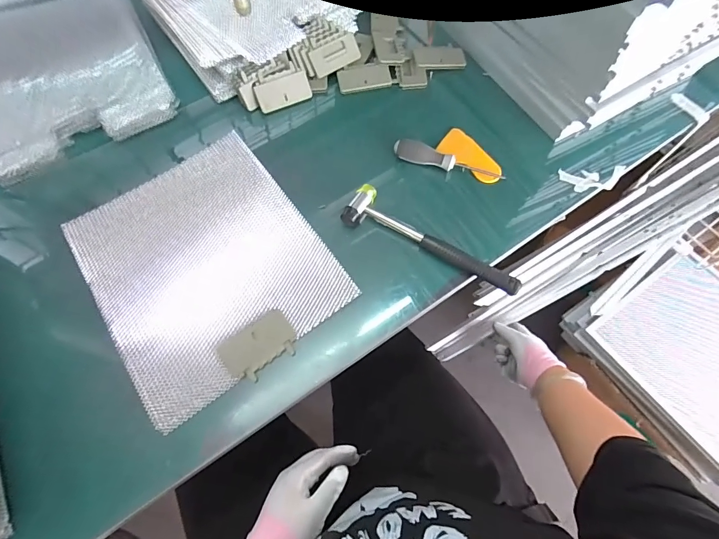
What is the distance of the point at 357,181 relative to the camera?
40.71 inches

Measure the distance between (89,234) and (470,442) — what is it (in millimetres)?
587

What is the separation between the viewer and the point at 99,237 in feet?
1.662

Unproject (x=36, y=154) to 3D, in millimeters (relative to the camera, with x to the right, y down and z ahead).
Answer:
(-464, -166, 541)

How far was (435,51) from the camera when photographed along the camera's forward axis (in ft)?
2.029

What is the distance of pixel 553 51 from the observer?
509mm

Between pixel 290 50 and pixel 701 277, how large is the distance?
820mm

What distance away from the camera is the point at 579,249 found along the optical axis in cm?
68.3

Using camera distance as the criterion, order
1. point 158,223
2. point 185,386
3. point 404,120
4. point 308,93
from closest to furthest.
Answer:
point 185,386 → point 158,223 → point 308,93 → point 404,120

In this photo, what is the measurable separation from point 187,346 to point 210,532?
0.341m

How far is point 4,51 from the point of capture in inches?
26.57

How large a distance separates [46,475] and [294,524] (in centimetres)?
30.1

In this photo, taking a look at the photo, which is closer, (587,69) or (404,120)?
(587,69)

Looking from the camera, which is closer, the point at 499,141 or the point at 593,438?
the point at 593,438

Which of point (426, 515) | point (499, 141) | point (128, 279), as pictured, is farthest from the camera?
point (499, 141)

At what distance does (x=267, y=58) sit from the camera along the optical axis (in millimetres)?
576

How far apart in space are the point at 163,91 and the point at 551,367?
0.727 meters

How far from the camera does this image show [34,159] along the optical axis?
21.32 inches

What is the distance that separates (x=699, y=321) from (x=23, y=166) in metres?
1.117

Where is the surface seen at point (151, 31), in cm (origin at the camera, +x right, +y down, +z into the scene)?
(-40.6, -46.5, 73.3)

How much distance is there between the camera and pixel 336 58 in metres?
0.613

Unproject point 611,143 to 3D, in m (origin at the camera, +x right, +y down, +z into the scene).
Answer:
(0.414, -0.207, 0.619)

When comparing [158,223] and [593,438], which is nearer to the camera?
[593,438]
